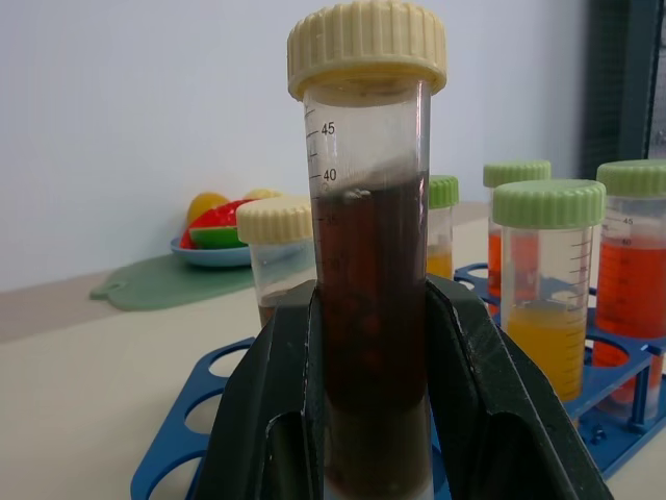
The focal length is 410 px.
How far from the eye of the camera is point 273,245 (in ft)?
0.486

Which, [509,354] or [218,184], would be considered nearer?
[509,354]

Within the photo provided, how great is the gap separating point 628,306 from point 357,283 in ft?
0.548

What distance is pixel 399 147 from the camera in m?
0.079

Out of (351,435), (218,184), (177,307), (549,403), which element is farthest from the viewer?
(218,184)

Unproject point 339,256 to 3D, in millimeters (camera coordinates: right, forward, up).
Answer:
(2, 83, -1)

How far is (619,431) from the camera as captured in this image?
0.180 m

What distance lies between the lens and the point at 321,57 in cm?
7.4

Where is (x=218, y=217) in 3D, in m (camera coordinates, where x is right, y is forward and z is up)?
(-0.145, 0.527, 0.045)

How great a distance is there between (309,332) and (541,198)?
0.096 meters

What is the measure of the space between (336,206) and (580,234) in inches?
3.70

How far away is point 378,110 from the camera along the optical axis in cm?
7.7

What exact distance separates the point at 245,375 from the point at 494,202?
11.2 centimetres

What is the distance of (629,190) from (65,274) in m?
0.591

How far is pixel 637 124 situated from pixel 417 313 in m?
1.181

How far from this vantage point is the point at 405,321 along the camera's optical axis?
84 millimetres

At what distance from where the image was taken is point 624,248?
0.600 ft

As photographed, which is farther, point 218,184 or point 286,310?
point 218,184

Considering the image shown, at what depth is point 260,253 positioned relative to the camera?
0.499 feet

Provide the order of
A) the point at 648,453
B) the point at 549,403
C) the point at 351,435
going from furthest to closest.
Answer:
the point at 648,453 → the point at 351,435 → the point at 549,403

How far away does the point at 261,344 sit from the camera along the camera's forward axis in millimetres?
71

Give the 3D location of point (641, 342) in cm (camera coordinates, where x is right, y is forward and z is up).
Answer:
(13.8, 18.2, -4.0)

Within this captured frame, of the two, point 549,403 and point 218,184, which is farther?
point 218,184
